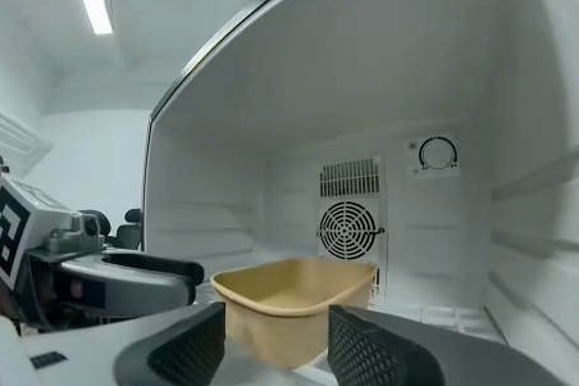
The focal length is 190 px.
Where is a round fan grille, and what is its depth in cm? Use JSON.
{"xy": [347, 231], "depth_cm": 25.7}
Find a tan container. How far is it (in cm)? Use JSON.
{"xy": [291, 322], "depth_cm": 11.3}
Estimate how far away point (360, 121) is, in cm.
21.0
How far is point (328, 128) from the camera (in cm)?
23.7
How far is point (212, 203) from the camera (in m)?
0.300
